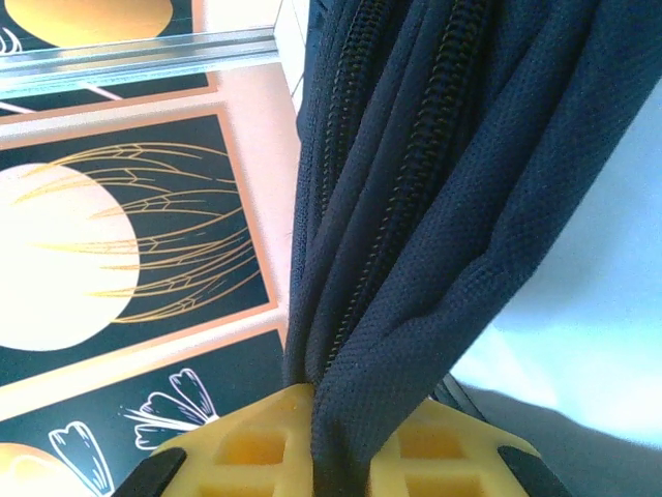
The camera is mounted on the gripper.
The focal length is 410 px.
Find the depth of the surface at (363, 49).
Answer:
8.3 centimetres from the camera.
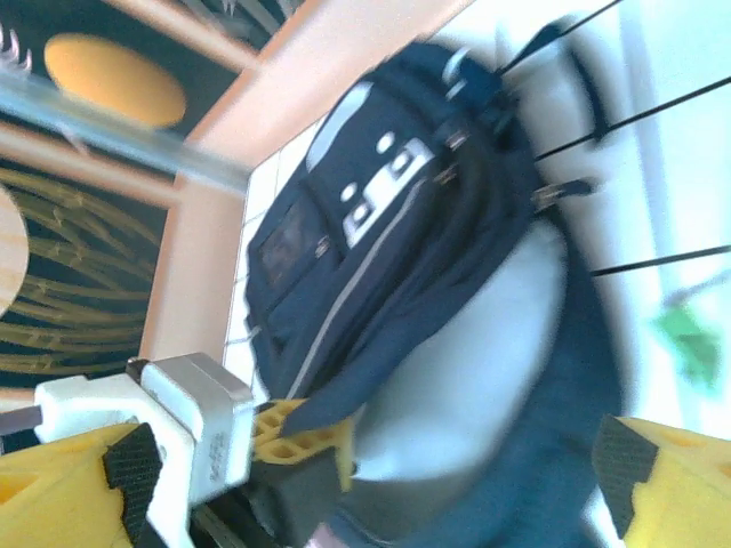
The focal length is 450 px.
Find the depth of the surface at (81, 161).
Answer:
67.6 centimetres from the camera.
